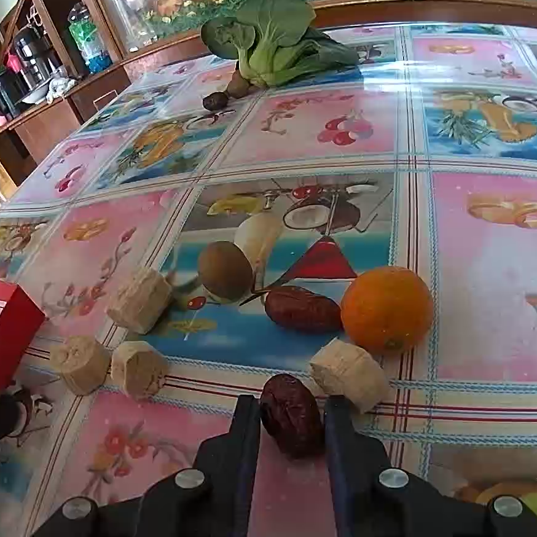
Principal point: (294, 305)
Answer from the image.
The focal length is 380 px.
**Question:** how far is the leafy green vegetable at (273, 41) from the camera along each axis (x right, y down, z forward)? give three numbers in cm.
**Answer:** [-1.7, -25.2, 29.2]

